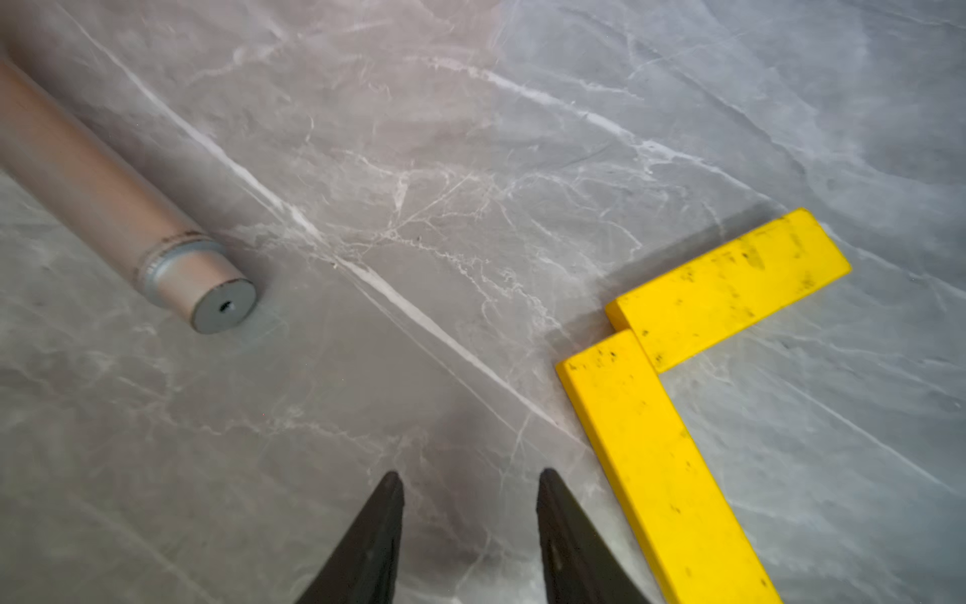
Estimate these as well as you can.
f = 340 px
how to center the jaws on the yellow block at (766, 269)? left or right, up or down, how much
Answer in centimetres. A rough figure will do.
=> 11cm right, 4cm up
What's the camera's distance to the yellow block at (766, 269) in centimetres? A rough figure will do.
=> 13cm
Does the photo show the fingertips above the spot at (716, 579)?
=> yes
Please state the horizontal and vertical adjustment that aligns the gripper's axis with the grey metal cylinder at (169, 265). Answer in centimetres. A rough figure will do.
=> 11cm left, 4cm up
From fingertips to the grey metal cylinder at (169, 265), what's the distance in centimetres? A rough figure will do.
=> 13cm
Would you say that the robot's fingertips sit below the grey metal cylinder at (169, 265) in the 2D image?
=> yes
